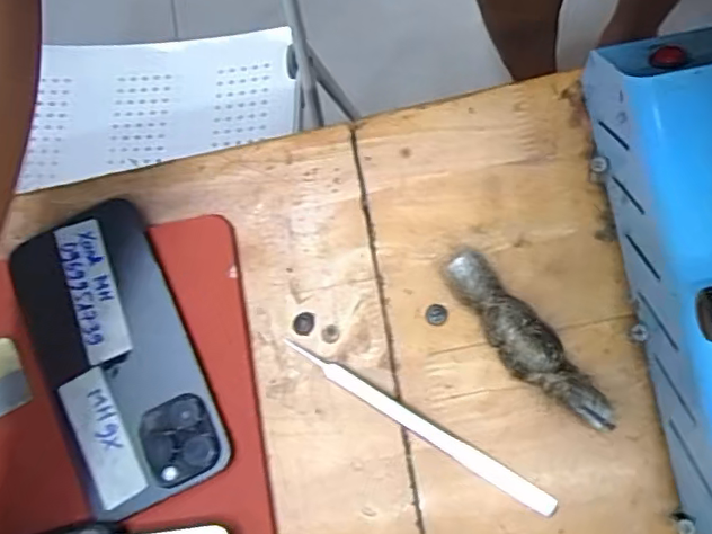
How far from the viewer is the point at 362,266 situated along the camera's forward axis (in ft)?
1.156

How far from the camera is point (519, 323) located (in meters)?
0.308

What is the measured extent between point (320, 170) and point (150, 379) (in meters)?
0.144

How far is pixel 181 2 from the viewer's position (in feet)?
4.021

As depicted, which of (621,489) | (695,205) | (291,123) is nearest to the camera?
(695,205)

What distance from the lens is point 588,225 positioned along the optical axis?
1.102ft

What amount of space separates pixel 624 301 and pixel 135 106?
597mm

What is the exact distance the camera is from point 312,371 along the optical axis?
0.343 meters

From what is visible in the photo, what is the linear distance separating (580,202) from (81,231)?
27.1 centimetres

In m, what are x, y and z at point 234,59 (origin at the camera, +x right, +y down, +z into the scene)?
(-0.135, -0.233, 0.737)

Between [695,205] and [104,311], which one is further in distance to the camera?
[104,311]

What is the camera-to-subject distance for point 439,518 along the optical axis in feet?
1.037

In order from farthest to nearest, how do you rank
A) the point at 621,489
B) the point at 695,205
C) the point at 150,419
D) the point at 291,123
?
the point at 291,123 → the point at 150,419 → the point at 621,489 → the point at 695,205

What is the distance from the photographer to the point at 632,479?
303 millimetres

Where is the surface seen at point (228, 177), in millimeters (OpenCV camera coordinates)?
(-73, -51, 376)

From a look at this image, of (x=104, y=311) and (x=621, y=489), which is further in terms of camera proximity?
(x=104, y=311)

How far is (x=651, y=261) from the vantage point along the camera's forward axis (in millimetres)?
278

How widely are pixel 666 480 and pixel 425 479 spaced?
116 mm

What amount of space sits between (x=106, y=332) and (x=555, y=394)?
0.232m

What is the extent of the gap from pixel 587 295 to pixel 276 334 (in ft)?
0.543

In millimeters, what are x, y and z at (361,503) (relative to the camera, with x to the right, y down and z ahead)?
(3, 118, 324)

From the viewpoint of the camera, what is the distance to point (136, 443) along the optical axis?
333 millimetres
